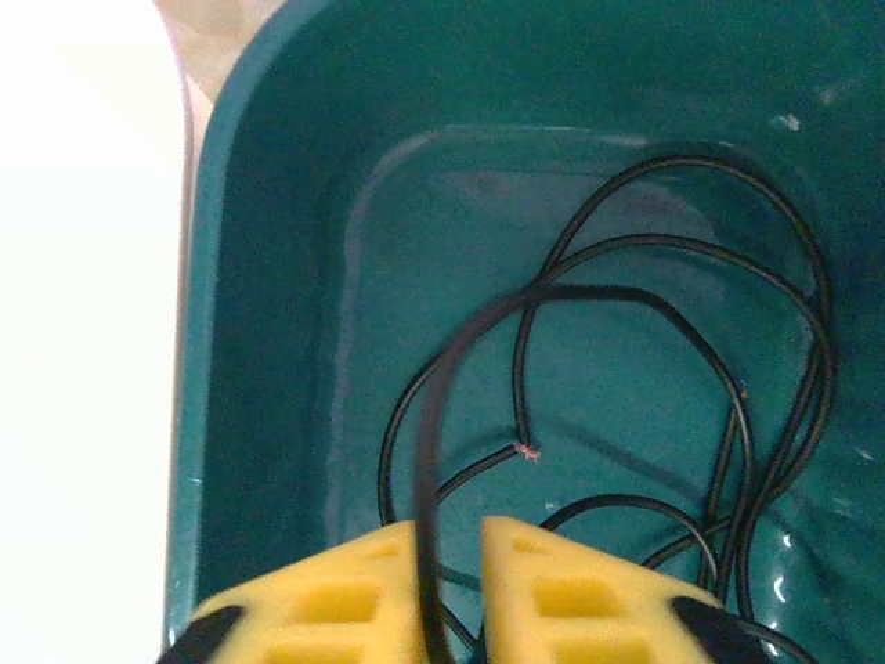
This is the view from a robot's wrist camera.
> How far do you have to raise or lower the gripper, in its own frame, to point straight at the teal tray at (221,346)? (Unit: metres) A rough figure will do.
up 0.03 m
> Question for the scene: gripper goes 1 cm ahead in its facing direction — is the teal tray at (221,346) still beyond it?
yes
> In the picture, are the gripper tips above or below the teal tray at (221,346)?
below
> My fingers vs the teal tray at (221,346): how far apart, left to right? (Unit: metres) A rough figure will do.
left 0.04 m
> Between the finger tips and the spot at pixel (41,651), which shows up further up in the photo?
the finger tips
